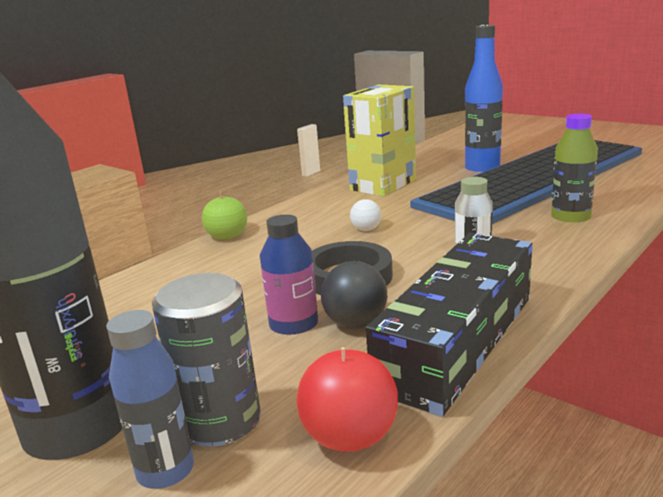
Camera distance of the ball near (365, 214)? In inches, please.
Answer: 32.8 in.
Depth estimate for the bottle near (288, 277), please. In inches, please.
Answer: 23.7 in.
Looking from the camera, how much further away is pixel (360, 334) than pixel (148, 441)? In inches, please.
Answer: 7.3 in.
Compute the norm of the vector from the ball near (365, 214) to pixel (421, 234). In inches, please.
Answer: 3.1 in.
